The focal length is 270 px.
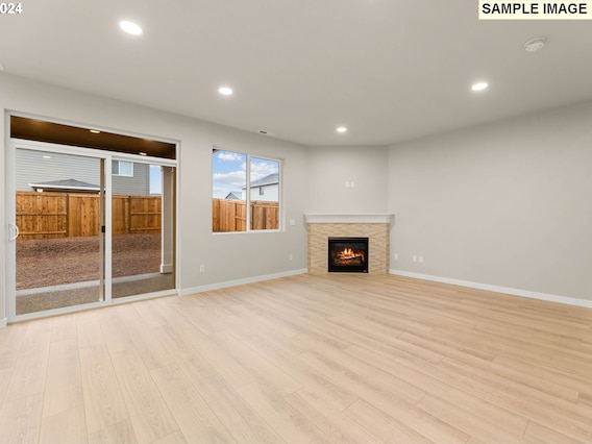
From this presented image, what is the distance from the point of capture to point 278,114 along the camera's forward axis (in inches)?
162

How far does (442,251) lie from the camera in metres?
4.90

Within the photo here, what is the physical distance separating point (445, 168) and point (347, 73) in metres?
3.05

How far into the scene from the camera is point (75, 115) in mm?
3465

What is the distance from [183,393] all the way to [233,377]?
0.34 meters

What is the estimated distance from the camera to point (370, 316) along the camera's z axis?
10.7 feet

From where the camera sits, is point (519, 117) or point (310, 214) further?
point (310, 214)

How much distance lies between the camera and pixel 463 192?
4.64m

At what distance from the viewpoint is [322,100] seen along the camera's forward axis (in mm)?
3602

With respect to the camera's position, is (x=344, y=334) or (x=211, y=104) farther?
(x=211, y=104)

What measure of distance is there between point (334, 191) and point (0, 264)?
5130 mm

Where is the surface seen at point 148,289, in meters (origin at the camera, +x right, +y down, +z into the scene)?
(-2.24, 1.03, 4.25)

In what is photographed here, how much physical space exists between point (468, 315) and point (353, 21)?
339 centimetres

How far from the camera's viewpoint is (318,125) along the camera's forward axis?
4603 mm

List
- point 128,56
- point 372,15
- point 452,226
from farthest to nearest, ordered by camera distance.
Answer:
point 452,226
point 128,56
point 372,15

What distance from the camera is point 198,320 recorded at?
322 centimetres

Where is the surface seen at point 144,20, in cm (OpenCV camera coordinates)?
(-118, -159, 218)

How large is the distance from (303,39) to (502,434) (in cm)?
310

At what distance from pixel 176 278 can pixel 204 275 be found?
0.41 m

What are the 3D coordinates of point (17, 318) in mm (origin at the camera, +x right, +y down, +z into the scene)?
(-3157, 1097, 3229)

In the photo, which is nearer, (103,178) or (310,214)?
(103,178)

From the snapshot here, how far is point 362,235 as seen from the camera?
576 cm

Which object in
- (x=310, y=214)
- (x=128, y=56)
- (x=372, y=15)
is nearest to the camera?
(x=372, y=15)
